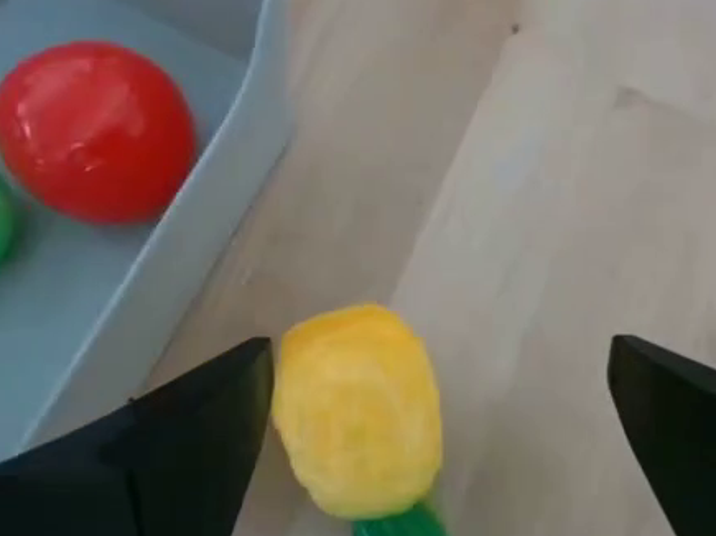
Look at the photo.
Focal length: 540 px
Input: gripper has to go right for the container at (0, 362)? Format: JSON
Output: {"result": false}
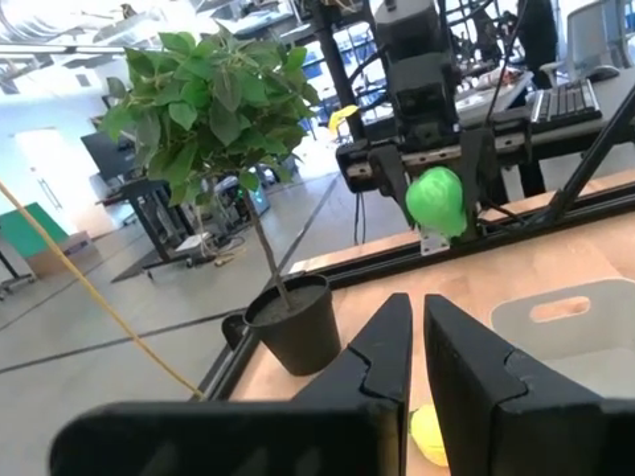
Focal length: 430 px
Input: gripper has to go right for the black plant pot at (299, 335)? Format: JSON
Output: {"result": false}
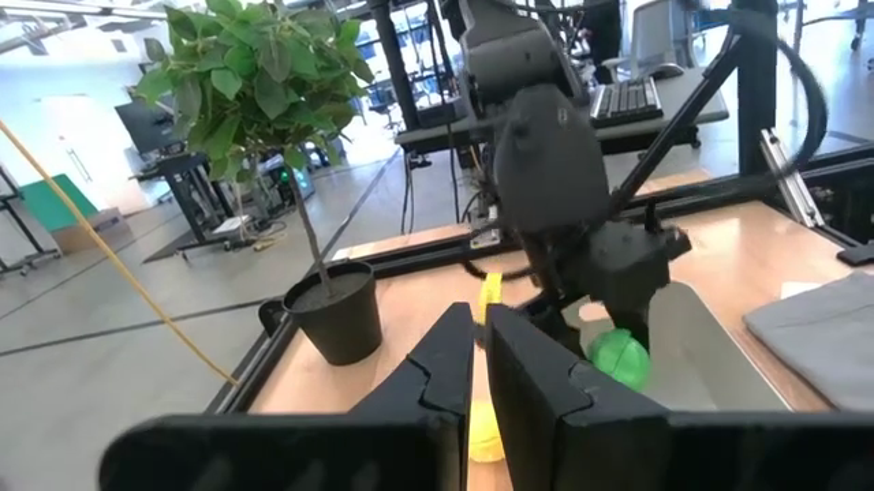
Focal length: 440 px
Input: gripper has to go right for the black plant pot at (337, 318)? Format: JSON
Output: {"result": false}
